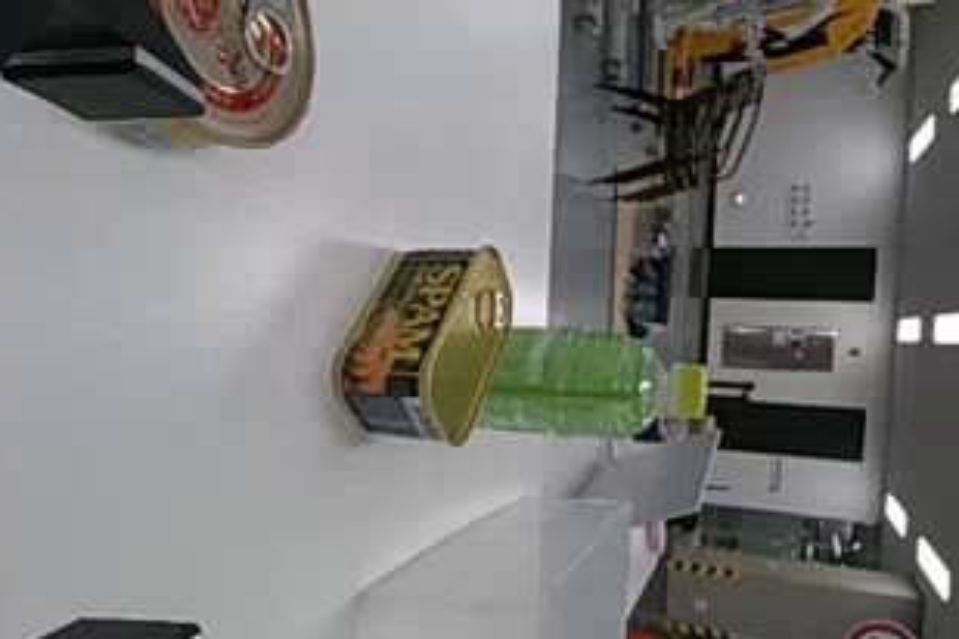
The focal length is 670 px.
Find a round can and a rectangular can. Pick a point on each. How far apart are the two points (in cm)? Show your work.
Round can: at (243, 38), depth ≈ 20.1 cm
Rectangular can: at (417, 355), depth ≈ 29.2 cm
Gap in the image plane ≈ 10.1 cm
Depth gap = 29.2 - 20.1 = 9.1 cm
Straight-line distance = √(gap in the image plane² + depth gap²) = √(10.1² + 9.1²) = 13.6 cm
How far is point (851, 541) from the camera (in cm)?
748.4
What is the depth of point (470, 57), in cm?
41.0
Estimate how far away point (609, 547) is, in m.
0.545
